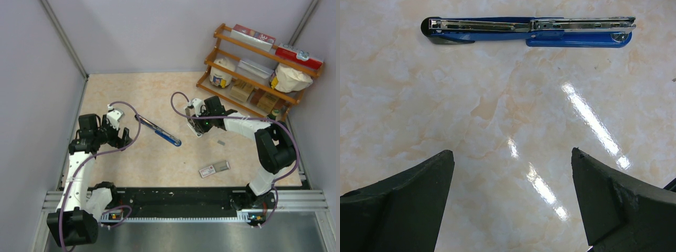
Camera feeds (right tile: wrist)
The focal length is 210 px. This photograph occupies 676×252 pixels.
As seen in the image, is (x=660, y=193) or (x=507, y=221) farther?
(x=507, y=221)

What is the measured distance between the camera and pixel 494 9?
303mm

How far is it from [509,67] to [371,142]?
214 millimetres

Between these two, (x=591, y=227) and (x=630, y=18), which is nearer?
(x=591, y=227)

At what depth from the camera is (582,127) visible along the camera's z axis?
0.981 feet

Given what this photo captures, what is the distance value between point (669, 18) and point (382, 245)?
1.396ft

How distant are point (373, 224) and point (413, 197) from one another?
25mm

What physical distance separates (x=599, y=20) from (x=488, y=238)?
1.071 ft

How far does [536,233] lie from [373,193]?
0.26 metres

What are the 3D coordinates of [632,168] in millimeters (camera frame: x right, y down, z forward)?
(177, 61, 299)

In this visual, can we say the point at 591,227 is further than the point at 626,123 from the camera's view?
No

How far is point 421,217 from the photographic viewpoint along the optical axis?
0.10 metres

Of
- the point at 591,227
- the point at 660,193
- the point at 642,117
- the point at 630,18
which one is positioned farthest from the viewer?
the point at 642,117

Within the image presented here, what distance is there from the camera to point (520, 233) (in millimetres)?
286

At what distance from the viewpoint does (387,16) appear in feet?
0.97

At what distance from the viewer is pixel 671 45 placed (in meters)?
0.31

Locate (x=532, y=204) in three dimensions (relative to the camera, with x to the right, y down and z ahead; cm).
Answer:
(3.4, 10.8, 28.9)

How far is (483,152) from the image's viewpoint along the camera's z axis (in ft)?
0.95

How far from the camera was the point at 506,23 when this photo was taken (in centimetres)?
27.8

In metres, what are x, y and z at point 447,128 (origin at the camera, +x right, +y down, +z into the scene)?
(-0.082, 0.003, 0.290)

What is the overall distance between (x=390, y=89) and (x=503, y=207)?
0.22 metres

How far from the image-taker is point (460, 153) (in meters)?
0.29

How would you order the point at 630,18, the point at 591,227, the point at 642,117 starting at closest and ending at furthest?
the point at 591,227 < the point at 630,18 < the point at 642,117
